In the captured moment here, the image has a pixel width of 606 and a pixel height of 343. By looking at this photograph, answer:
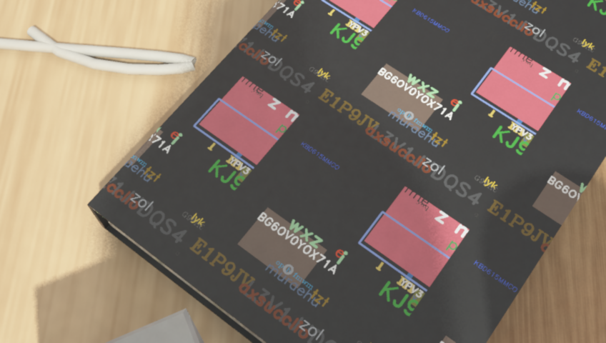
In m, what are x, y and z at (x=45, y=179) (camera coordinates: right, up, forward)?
(-0.091, -0.003, 0.261)

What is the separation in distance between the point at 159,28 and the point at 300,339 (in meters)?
0.137

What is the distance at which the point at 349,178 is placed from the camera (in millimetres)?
240

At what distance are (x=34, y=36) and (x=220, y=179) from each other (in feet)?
0.332

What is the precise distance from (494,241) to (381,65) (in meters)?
0.072

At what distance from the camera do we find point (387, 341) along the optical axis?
21.9 cm

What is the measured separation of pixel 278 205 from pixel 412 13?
0.289 ft

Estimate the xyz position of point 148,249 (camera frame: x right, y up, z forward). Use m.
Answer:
(-0.048, -0.024, 0.229)

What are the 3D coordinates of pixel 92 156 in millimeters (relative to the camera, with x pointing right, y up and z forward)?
(-75, 5, 265)

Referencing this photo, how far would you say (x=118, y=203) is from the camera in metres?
0.235

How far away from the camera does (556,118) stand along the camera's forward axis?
0.251 metres

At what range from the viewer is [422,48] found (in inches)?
10.26

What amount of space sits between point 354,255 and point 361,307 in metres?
0.016

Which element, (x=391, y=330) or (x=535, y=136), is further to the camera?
(x=535, y=136)

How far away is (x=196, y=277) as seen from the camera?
0.740 ft

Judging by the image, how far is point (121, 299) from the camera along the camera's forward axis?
0.245m

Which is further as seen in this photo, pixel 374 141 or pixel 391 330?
pixel 374 141

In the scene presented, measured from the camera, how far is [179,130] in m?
0.245

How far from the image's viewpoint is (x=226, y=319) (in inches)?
9.52

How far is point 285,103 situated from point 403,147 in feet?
0.139

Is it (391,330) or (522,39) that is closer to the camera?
(391,330)
